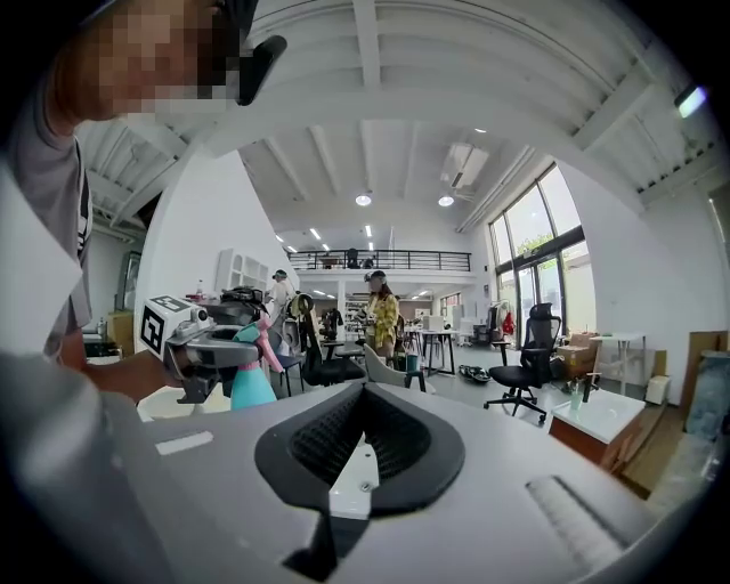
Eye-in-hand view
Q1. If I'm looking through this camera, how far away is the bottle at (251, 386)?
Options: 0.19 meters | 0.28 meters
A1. 0.19 meters

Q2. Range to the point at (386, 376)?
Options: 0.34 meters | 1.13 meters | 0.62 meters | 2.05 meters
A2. 1.13 meters

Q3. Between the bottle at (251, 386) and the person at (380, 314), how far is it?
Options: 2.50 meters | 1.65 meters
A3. 1.65 meters

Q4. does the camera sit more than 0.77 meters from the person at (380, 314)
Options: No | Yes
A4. Yes

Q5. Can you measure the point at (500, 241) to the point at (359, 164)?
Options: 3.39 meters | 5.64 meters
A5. 5.64 meters

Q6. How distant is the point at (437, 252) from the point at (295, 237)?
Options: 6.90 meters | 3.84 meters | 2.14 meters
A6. 6.90 meters

